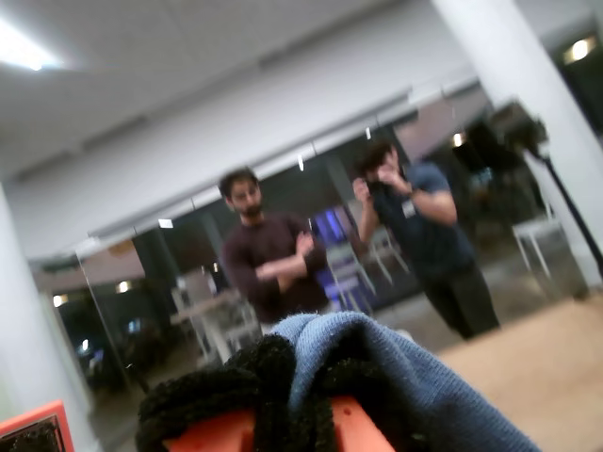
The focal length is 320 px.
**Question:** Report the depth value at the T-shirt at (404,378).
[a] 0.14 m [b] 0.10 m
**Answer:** [b]

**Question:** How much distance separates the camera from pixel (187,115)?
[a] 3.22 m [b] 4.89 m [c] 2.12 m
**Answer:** [a]

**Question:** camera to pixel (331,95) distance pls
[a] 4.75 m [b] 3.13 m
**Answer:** [b]

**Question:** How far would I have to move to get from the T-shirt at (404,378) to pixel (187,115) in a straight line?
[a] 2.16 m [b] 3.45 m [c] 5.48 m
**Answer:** [b]

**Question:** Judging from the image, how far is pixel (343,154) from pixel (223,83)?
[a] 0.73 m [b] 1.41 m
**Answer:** [b]

